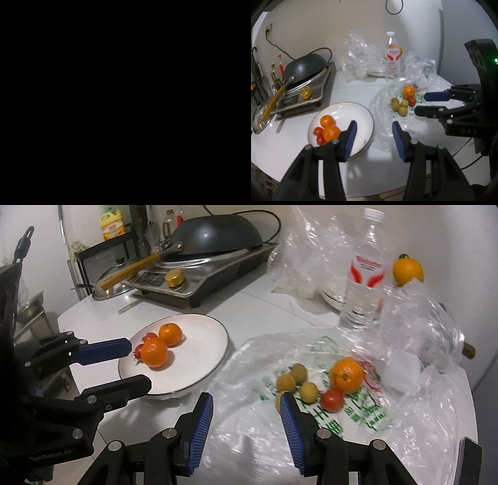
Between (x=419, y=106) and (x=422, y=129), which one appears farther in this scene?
(x=422, y=129)

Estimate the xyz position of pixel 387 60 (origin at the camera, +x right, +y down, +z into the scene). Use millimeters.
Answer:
(54, -153, 346)

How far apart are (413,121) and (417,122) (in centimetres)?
1.3

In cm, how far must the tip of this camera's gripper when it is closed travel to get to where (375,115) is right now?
9.9

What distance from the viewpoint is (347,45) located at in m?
0.38

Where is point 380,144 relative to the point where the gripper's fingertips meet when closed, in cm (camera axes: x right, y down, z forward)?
(1.6, 6.4, 6.4)

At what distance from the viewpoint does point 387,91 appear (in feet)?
1.03

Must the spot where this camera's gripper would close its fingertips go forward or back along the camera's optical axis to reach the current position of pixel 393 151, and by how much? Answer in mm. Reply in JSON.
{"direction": "forward", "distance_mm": 50}

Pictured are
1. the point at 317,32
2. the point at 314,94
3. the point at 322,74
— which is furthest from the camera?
the point at 317,32

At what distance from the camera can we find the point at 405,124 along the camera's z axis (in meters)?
0.23

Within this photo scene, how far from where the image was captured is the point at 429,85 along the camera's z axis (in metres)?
0.31

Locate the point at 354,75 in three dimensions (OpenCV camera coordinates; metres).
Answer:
(-0.092, -0.122, 0.448)

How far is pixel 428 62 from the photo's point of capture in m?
0.30

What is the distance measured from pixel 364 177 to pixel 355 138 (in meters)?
0.10

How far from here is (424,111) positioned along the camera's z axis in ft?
0.42

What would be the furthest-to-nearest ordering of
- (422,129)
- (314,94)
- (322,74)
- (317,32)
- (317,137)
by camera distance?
1. (317,32)
2. (322,74)
3. (314,94)
4. (422,129)
5. (317,137)

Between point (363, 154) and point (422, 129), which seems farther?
point (422, 129)

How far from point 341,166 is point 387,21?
794 millimetres

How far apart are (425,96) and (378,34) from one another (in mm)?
593

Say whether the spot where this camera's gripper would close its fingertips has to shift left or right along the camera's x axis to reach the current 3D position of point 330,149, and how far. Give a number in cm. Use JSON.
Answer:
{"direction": "left", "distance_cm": 3.5}

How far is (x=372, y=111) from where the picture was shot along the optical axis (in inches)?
9.78

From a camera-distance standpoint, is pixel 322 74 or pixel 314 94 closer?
pixel 314 94

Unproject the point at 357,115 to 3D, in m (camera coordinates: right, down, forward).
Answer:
(-0.045, 0.043, 0.258)

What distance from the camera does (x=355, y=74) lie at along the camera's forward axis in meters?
0.45

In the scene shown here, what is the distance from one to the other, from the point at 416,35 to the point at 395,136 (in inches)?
32.03

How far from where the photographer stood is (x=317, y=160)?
2.43 inches

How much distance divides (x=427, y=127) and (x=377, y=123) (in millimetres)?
135
